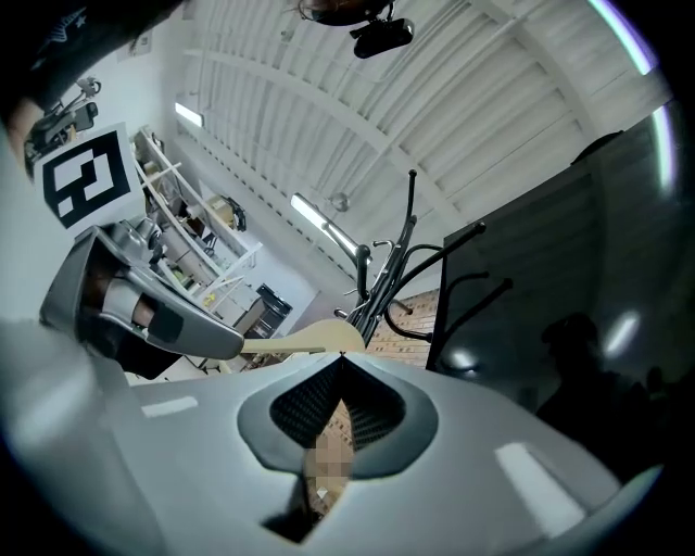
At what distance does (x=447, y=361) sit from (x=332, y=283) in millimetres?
2475

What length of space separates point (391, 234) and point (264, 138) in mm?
2066

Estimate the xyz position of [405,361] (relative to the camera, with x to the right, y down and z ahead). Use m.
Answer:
(0.469, 0.669, 1.146)

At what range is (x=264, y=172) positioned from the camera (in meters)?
2.075

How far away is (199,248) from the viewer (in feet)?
4.554

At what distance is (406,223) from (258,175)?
8.911ft

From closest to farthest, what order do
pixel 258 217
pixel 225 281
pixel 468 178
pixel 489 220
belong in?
1. pixel 489 220
2. pixel 468 178
3. pixel 225 281
4. pixel 258 217

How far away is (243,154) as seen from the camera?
6.509ft

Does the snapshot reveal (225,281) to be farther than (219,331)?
Yes

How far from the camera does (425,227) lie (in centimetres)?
158.1

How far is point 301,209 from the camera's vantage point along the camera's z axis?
1649mm

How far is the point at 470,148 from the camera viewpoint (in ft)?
2.912

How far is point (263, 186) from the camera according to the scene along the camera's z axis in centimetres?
228.5

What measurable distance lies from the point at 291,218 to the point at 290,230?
204mm

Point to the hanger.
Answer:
(310, 337)

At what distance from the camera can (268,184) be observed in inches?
86.56

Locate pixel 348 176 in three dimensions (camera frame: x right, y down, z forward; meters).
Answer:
(0.032, -1.050, 1.598)

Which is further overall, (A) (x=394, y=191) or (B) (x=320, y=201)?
(B) (x=320, y=201)
